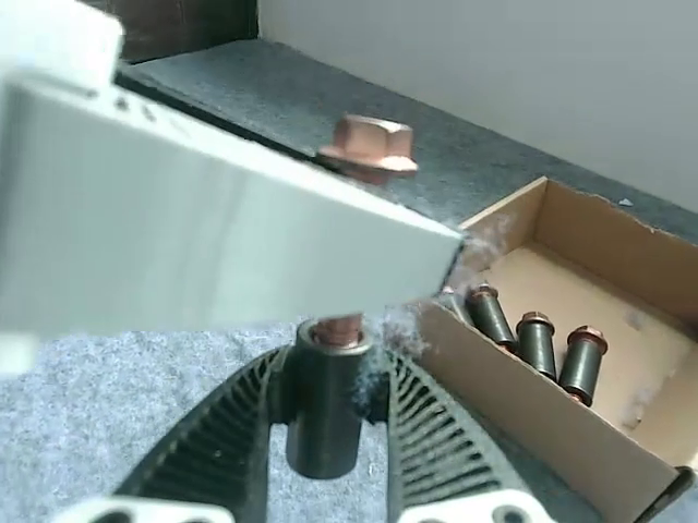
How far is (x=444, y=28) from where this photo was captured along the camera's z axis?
0.50 m

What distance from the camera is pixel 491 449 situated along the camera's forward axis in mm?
86

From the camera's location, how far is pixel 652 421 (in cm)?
23.6

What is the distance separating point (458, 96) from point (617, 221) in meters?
0.26

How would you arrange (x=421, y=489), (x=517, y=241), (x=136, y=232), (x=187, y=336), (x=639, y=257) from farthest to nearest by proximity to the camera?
(x=517, y=241)
(x=639, y=257)
(x=187, y=336)
(x=421, y=489)
(x=136, y=232)

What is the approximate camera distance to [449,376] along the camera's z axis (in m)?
0.26

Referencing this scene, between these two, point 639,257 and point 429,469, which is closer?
point 429,469

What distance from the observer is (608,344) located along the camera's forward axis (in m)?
0.27

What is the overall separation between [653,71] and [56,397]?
45.6cm

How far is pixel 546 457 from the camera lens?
0.740 ft

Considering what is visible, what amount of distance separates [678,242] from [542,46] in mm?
233

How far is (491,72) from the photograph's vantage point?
1.578 feet

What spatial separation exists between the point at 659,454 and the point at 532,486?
0.176 ft

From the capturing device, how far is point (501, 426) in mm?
240

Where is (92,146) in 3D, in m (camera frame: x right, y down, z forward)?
(-0.025, -0.011, 0.046)

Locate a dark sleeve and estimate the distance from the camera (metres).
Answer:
(324, 420), 0.109 metres

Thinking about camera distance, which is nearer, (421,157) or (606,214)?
(606,214)

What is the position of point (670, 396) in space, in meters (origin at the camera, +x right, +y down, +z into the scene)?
(0.153, 0.067, 0.245)
